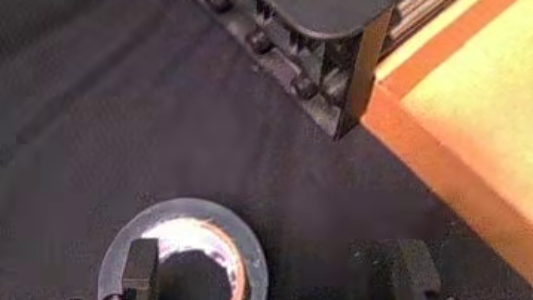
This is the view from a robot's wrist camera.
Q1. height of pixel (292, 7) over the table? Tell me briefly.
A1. Pixel (292, 7) is 8.7 centimeters above the table.

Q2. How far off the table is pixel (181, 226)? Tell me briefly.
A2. Pixel (181, 226) is 2.0 centimeters above the table.

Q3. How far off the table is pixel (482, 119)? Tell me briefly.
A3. Pixel (482, 119) is 0.0 centimeters above the table.

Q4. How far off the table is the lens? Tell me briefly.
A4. The lens's height over the table is 23.4 centimeters.

